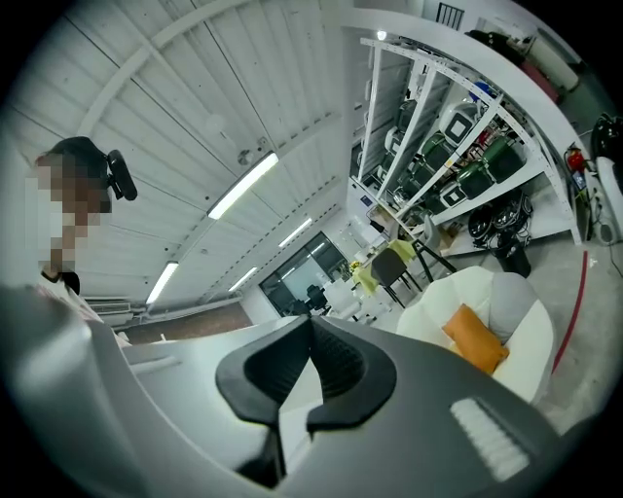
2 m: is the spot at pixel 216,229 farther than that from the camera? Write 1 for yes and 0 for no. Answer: 1
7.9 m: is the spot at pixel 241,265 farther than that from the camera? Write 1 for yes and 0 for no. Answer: 0
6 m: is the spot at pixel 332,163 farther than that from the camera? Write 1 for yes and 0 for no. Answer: 0
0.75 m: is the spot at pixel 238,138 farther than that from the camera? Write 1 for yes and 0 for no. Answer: 1
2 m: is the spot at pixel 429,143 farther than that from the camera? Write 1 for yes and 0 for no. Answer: 0
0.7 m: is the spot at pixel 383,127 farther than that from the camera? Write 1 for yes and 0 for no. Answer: 1
